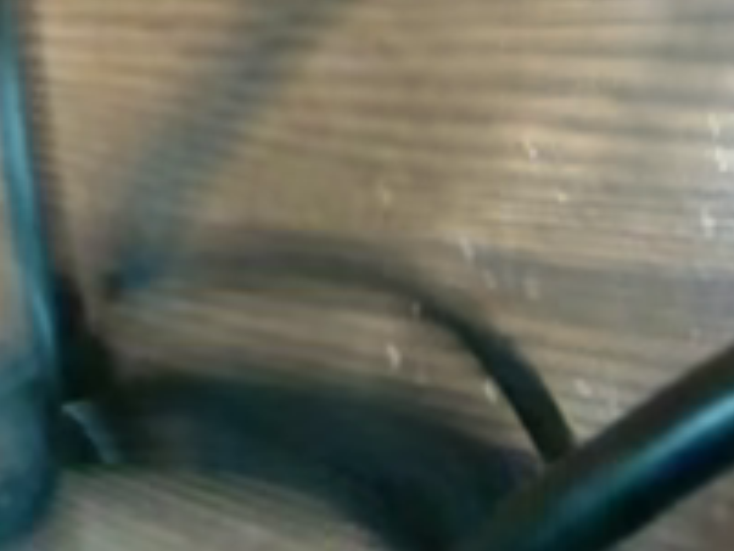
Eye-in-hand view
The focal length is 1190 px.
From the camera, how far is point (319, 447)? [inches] 9.5in
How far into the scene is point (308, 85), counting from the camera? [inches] 9.4in
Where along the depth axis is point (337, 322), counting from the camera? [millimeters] 237mm
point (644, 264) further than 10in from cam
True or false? false
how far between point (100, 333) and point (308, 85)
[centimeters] 8.0cm
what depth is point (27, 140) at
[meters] 0.283m
